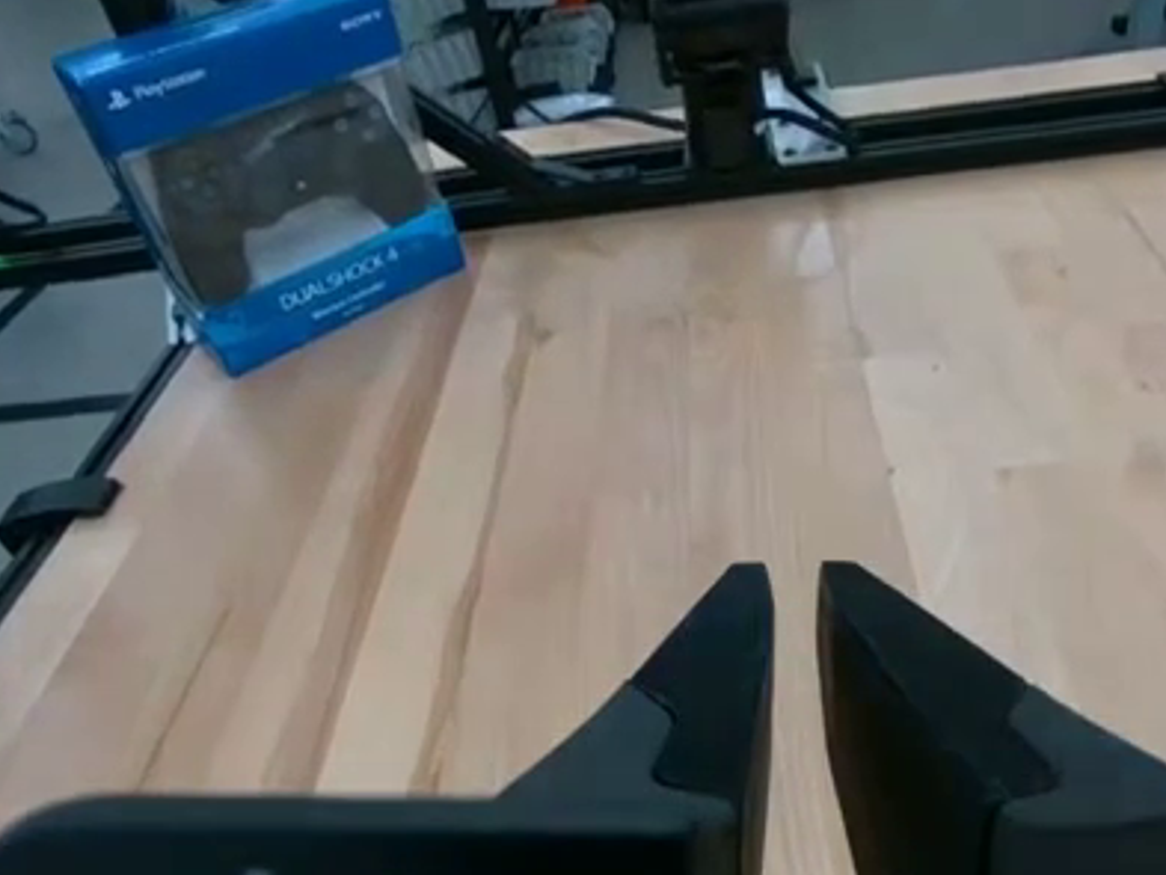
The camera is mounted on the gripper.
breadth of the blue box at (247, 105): 17 cm
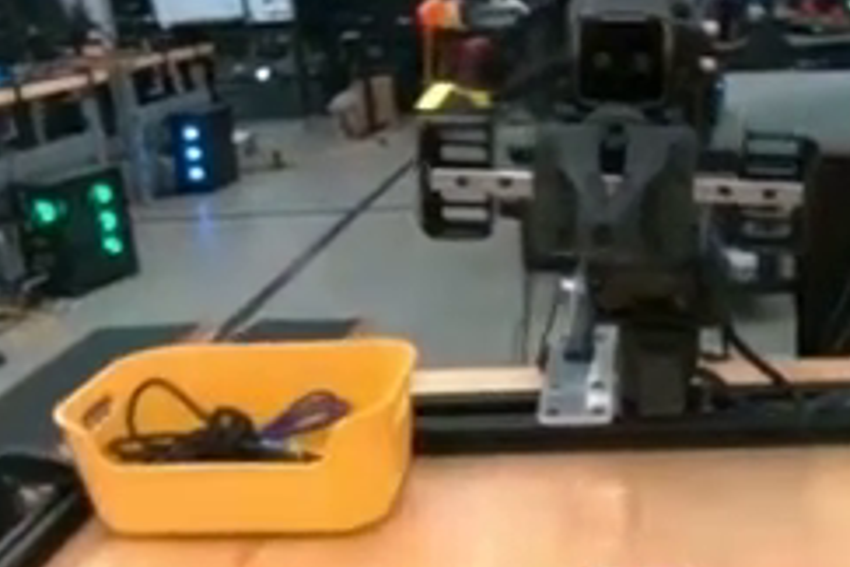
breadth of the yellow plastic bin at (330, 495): 20 cm
